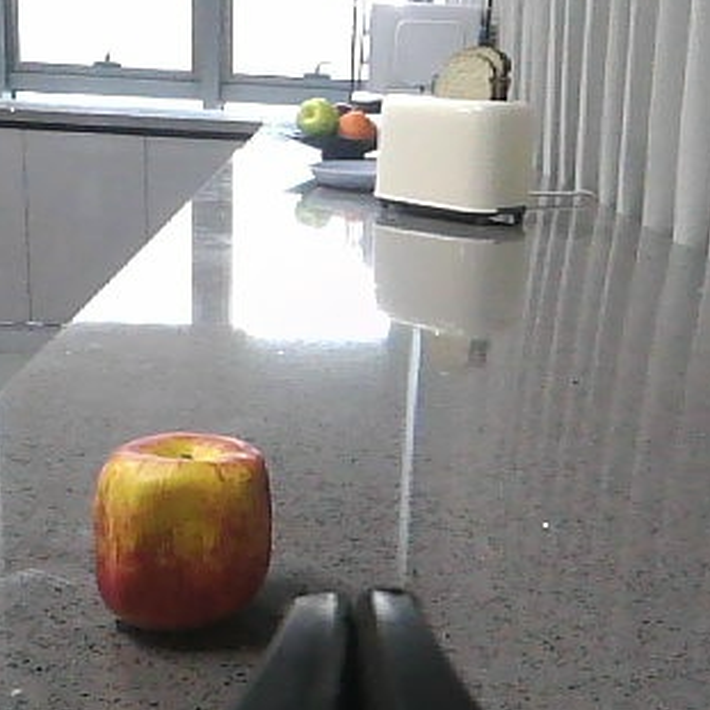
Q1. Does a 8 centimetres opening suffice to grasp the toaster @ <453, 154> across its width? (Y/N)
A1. N

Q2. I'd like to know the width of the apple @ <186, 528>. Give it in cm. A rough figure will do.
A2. 6

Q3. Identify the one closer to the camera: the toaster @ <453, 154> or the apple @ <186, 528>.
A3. apple

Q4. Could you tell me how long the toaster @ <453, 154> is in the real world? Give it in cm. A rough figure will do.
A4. 24

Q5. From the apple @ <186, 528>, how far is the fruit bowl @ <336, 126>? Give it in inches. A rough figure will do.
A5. 83

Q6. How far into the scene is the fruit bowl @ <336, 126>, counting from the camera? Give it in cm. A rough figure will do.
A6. 241

